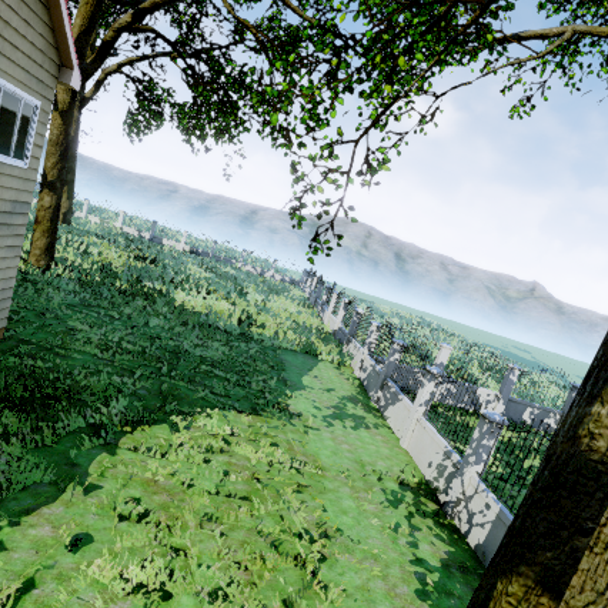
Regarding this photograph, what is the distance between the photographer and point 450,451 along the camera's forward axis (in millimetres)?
10441

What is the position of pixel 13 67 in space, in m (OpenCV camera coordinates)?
(-5.32, -4.28, 8.44)

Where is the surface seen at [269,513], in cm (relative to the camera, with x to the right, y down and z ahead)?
(-60, 350, 741)

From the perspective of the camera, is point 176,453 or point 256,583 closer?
point 256,583

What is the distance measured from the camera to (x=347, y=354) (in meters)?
20.7

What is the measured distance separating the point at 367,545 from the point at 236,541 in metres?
2.33

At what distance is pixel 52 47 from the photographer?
31.3ft

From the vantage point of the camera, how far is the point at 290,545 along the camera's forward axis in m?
6.76

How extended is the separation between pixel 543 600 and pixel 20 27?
1091 cm

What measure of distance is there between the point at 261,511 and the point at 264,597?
1756 mm

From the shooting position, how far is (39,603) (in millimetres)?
4546

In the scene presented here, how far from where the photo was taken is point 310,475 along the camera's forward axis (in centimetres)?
912

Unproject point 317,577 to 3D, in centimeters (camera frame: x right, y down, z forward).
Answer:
(18, 379, 612)

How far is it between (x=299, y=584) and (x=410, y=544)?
275 centimetres

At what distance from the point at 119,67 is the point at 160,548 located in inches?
1459

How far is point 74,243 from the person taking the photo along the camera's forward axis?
27.9m

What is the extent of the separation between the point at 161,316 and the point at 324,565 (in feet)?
42.4

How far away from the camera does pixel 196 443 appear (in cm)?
893

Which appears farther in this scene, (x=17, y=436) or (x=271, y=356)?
(x=271, y=356)

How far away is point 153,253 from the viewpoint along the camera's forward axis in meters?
34.0

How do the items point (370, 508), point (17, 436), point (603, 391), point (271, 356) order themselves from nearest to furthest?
point (603, 391) < point (17, 436) < point (370, 508) < point (271, 356)

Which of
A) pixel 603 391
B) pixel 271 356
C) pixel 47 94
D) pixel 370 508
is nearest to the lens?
pixel 603 391
